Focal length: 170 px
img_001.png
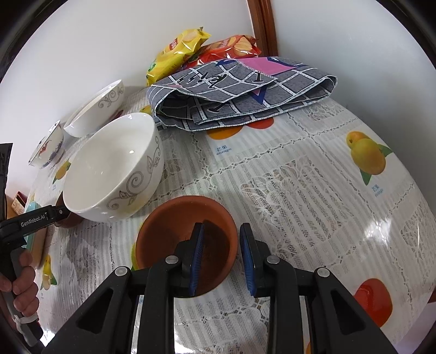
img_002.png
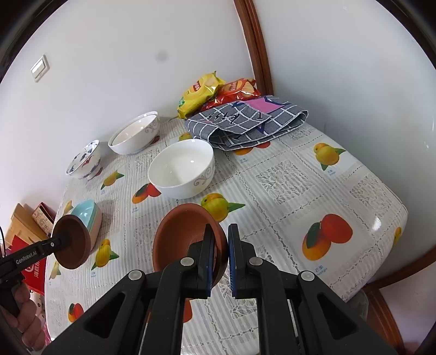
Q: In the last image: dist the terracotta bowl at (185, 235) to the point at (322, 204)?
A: Best guess: 0.206 meters.
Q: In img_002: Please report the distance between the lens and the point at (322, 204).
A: 0.222 meters from the camera.
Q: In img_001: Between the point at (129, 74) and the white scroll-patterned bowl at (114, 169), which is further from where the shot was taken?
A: The point at (129, 74), it's more distant.
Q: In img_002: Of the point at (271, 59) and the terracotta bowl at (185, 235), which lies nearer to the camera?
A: The terracotta bowl at (185, 235), I think.
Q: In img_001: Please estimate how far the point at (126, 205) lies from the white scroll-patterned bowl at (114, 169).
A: The distance is about 0.091 meters.
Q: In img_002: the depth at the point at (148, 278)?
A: Roughly 0.068 meters from the viewpoint.
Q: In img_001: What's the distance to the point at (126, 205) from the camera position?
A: Roughly 0.114 meters from the viewpoint.
